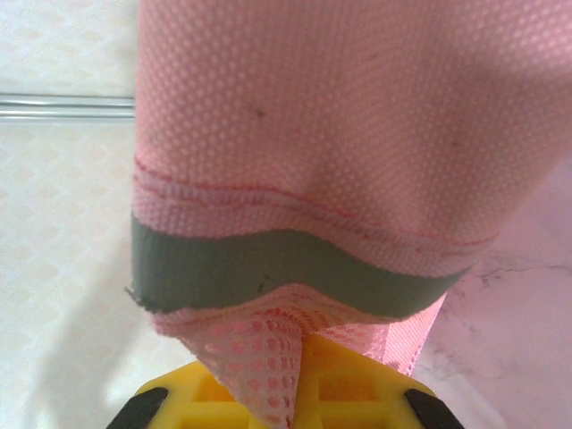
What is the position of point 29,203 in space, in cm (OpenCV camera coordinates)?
(-41.7, -2.3, 56.7)

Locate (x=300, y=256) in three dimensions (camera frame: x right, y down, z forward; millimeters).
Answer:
(3, 7, 65)

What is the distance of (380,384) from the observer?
0.07 meters

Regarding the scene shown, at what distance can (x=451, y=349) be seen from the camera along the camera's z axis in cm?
32.6

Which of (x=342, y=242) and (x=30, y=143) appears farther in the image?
(x=30, y=143)

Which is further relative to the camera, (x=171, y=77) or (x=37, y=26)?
(x=37, y=26)

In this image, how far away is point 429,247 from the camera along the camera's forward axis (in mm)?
63

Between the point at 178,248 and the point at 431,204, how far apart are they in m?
0.04

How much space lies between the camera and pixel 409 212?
6.1 cm

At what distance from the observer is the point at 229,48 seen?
4.5cm

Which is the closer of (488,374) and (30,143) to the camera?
(488,374)

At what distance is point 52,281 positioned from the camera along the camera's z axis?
556mm

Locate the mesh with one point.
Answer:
(269,358)

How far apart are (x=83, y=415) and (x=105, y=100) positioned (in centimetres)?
50.8

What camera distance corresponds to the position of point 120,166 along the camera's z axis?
2.026 feet

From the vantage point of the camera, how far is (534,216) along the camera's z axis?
0.24 metres

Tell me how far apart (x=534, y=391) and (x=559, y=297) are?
0.247 feet

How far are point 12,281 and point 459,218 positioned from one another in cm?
66.7
